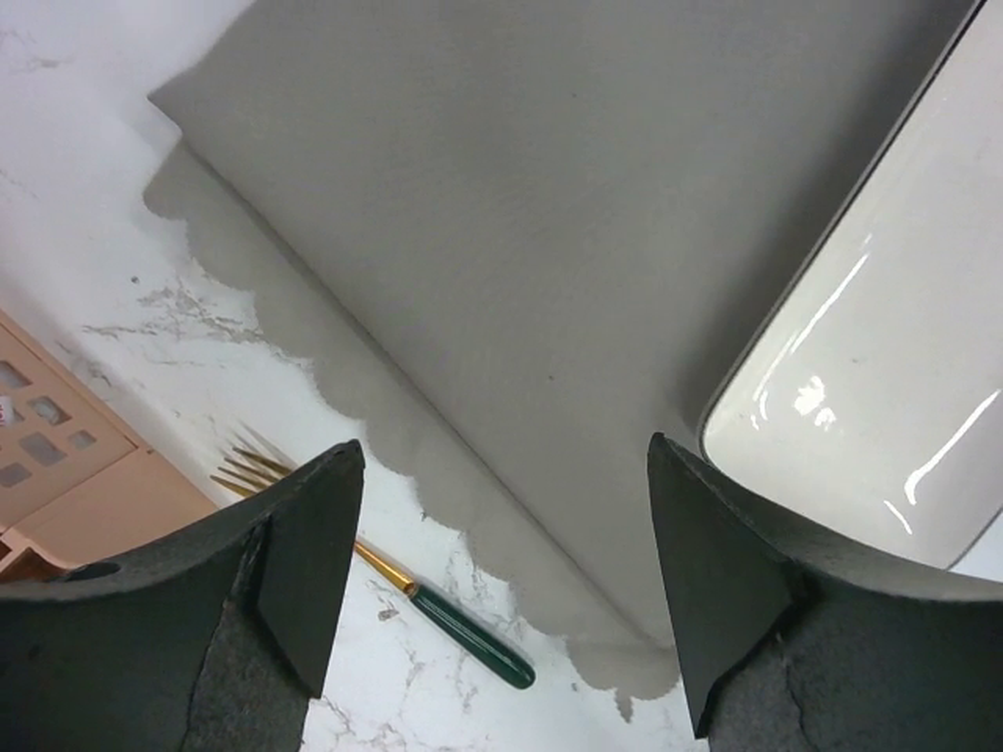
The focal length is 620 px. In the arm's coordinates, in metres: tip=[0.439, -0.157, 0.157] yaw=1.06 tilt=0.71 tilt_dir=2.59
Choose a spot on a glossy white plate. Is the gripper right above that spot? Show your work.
Glossy white plate: at (858, 415)
Spot straight below the gripper: (495, 368)
Error right in the picture ≈ 0.179 m
Error up in the picture ≈ -0.026 m
Picture right, in the arm's axes = (cos(yaw), sin(yaw)) = (cos(1.06), sin(1.06)) = (0.489, 0.872)
Picture up, in the arm's axes = (-sin(yaw), cos(yaw)) = (-0.872, 0.489)
Move = error right × picture right + error up × picture up = 0.179 × (0.489, 0.872) + (-0.026) × (-0.872, 0.489) = (0.110, 0.143) m
Goal = tip + move = (0.439, -0.157) + (0.110, 0.143) = (0.549, -0.014) m
Length of the move = √(0.110² + 0.143²) = 0.180 m
Lined up (within 0.02 m)? 0.180 ≥ 0.02, so no
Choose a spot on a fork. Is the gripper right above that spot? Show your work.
Fork: at (248, 477)
Spot straight below the gripper: (495, 368)
Error right in the picture ≈ -0.118 m
Error up in the picture ≈ -0.051 m
Picture right, in the arm's axes = (cos(yaw), sin(yaw)) = (cos(1.06), sin(1.06)) = (0.489, 0.872)
Picture up, in the arm's axes = (-sin(yaw), cos(yaw)) = (-0.872, 0.489)
Move = error right × picture right + error up × picture up = -0.118 × (0.489, 0.872) + (-0.051) × (-0.872, 0.489) = (-0.013, -0.128) m
Goal = tip + move = (0.439, -0.157) + (-0.013, -0.128) = (0.426, -0.285) m
Length of the move = √((-0.013)² + (-0.128)²) = 0.129 m
Lined up (within 0.02 m)? 0.129 ≥ 0.02, so no
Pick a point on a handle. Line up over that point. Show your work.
Handle: at (455, 622)
Spot straight below the gripper: (495, 368)
Error right in the picture ≈ -0.021 m
Error up in the picture ≈ -0.130 m
Picture right, in the arm's axes = (cos(yaw), sin(yaw)) = (cos(1.06), sin(1.06)) = (0.489, 0.872)
Picture up, in the arm's axes = (-sin(yaw), cos(yaw)) = (-0.872, 0.489)
Move = error right × picture right + error up × picture up = -0.021 × (0.489, 0.872) + (-0.130) × (-0.872, 0.489) = (0.103, -0.082) m
Goal = tip + move = (0.439, -0.157) + (0.103, -0.082) = (0.542, -0.239) m
Length of the move = √(0.103² + (-0.082)²) = 0.132 m
Lined up already (within 0.02 m)? 0.132 ≥ 0.02, so no
